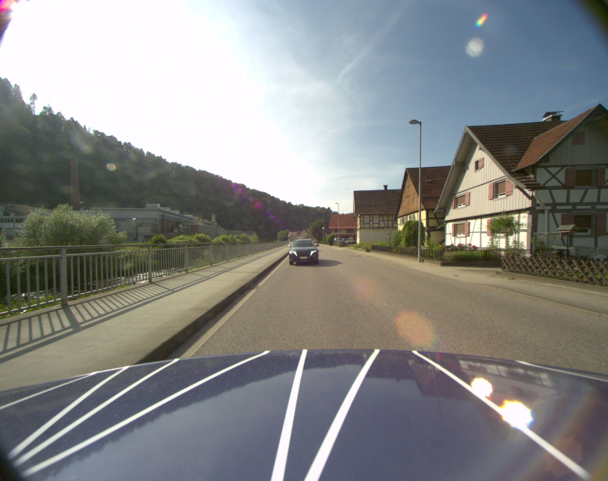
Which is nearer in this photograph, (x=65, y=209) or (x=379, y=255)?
(x=379, y=255)

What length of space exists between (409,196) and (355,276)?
2247 cm

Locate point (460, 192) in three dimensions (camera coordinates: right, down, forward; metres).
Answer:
(13.21, -4.32, 18.13)

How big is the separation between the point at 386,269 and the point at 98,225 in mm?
42642

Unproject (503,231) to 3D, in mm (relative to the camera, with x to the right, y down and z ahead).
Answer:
(10448, -609, 11250)

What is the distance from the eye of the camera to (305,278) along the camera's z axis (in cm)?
918

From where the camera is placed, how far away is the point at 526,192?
12.0m

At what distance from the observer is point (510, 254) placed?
1060 centimetres

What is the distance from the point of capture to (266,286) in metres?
7.83

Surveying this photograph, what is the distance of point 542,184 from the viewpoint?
11597 millimetres

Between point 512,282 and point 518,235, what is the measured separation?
5656mm

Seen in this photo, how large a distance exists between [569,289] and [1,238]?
4984 centimetres

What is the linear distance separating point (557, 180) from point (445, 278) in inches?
384

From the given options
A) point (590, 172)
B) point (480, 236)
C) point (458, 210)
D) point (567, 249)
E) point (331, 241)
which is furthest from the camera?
point (331, 241)

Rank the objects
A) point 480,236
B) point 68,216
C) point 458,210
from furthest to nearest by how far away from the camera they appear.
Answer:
1. point 68,216
2. point 458,210
3. point 480,236

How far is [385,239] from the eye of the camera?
36655 millimetres

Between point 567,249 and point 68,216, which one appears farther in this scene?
point 68,216

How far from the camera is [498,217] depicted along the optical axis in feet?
46.1

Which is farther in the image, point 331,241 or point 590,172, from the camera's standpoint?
point 331,241

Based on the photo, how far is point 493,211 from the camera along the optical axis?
564 inches

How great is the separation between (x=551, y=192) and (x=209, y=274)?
59.7ft

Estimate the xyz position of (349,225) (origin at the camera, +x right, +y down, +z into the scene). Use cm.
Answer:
(1485, -595, 7157)

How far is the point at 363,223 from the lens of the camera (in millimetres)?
37340
